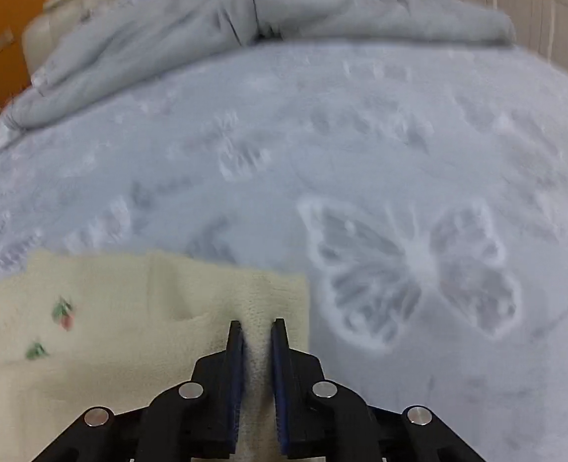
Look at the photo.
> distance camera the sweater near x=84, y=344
13.0 centimetres.
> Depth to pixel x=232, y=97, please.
36.3 centimetres.
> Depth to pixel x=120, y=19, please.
65.8 centimetres.
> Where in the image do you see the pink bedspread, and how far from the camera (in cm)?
I can't find the pink bedspread in this picture.
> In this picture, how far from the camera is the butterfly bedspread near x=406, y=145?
23.8 centimetres.
